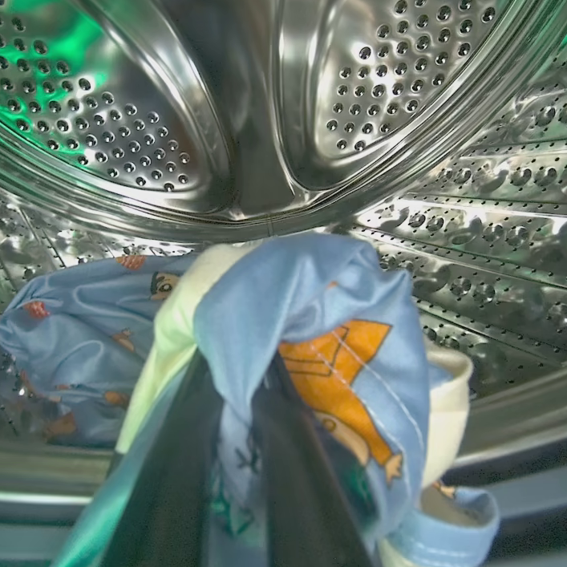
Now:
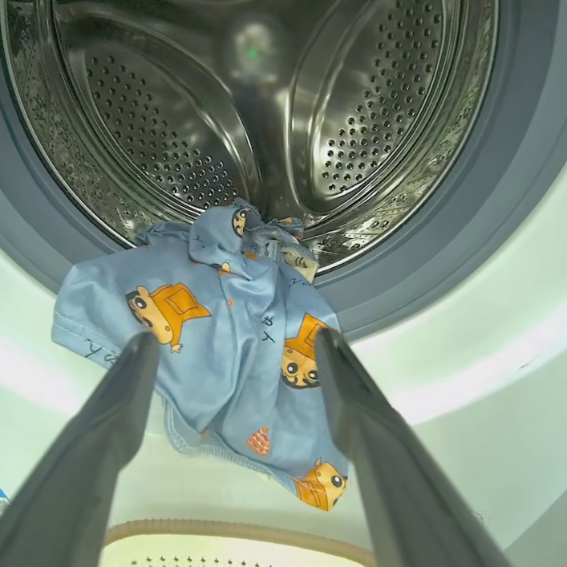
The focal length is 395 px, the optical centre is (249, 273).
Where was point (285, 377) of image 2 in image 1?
out of view
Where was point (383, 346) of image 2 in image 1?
out of view
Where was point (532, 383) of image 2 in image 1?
out of view
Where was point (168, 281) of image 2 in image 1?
out of view
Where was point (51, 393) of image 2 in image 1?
out of view
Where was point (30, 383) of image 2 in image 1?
out of view
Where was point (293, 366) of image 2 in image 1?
out of view
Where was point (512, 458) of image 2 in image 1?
out of view
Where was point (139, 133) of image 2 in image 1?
out of view
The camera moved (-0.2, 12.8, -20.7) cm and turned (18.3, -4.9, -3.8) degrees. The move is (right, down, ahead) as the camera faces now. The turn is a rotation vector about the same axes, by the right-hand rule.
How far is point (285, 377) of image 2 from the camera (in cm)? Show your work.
Same point in image 1: out of view, so can't triangulate
Estimated depth ≈ 24.7 cm
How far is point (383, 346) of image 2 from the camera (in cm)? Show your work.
Same point in image 1: out of view, so can't triangulate
Estimated depth ≈ 25.8 cm
